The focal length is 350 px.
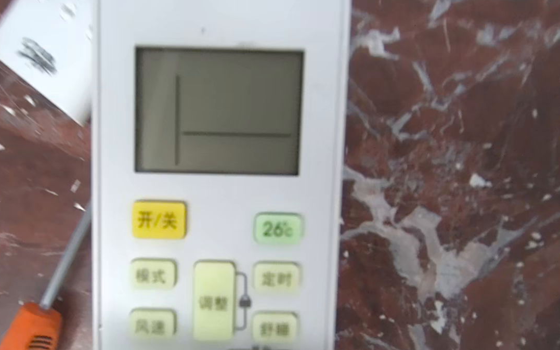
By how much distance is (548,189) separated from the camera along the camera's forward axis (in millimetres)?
180

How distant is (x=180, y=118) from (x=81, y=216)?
0.355 feet

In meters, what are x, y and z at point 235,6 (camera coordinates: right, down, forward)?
(-0.010, -0.032, 0.077)

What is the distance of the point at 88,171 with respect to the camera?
0.153 metres

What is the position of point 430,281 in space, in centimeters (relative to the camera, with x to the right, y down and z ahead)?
(6.3, 4.5, 16.6)

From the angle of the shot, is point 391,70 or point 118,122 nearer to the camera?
point 118,122

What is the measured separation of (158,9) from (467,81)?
151 millimetres

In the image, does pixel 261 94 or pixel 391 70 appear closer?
pixel 261 94

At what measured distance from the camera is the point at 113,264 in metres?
0.067

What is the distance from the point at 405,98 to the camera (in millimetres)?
178

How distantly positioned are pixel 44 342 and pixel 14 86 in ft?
0.378

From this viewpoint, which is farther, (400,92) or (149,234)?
(400,92)

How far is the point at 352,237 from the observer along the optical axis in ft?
0.540

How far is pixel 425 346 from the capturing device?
162 mm

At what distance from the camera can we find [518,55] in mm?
187

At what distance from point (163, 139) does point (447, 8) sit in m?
0.160

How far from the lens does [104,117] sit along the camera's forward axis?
70 mm

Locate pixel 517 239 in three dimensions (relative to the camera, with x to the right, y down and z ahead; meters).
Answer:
(0.099, 0.028, 0.174)

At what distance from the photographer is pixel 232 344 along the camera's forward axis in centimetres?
7.2

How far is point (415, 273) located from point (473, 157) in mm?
54

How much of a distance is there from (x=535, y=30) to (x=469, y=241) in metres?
0.091
